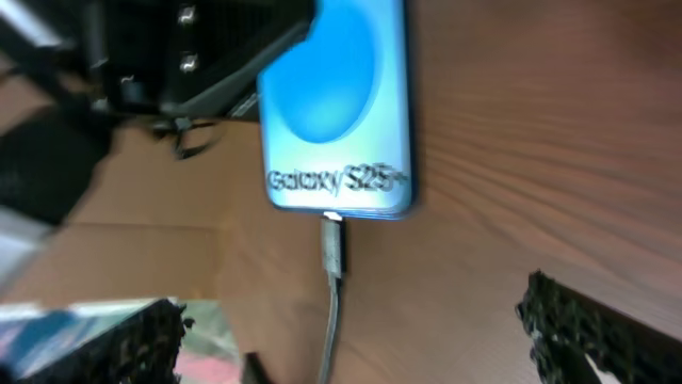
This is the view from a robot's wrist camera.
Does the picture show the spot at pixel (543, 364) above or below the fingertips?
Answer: below
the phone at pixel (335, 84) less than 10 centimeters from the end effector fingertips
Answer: yes
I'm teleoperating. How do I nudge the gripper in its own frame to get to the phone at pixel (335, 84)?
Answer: 0.1 centimeters to the left, 5.4 centimeters up and 5.4 centimeters forward
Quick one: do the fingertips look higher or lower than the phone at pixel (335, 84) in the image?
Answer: lower
